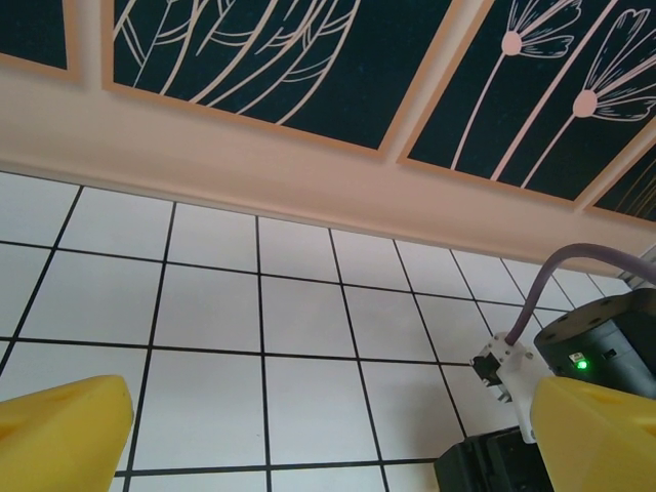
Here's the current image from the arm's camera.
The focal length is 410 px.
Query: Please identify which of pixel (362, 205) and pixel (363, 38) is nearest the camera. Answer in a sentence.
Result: The nearer to the camera, of pixel (362, 205) and pixel (363, 38), is pixel (363, 38).
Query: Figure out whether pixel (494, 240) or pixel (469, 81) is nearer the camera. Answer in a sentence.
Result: Depth-wise, of pixel (469, 81) and pixel (494, 240), the nearer is pixel (469, 81).
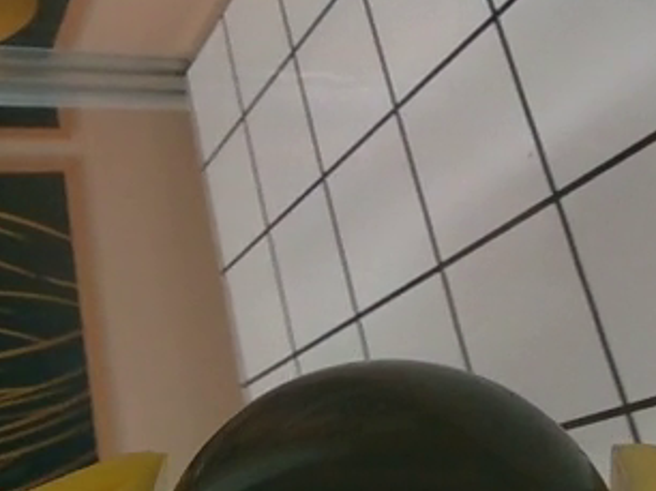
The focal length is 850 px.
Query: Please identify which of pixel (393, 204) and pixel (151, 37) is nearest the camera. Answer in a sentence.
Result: The nearer to the camera, of pixel (393, 204) and pixel (151, 37), is pixel (393, 204).
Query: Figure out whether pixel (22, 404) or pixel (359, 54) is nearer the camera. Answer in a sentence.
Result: Depth-wise, of pixel (359, 54) and pixel (22, 404), the nearer is pixel (359, 54).
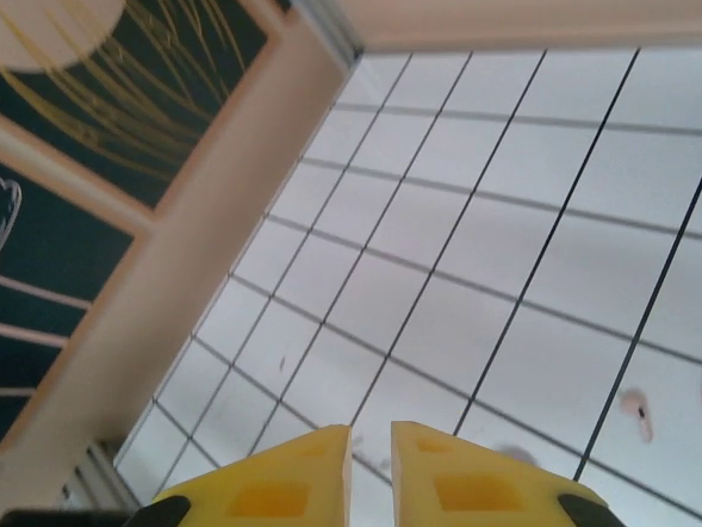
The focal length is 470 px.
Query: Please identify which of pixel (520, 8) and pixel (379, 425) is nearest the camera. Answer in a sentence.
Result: The nearer to the camera, of pixel (520, 8) and pixel (379, 425), is pixel (379, 425).
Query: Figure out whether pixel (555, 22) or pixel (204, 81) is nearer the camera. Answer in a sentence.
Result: Depth-wise, of pixel (204, 81) and pixel (555, 22), the nearer is pixel (555, 22).
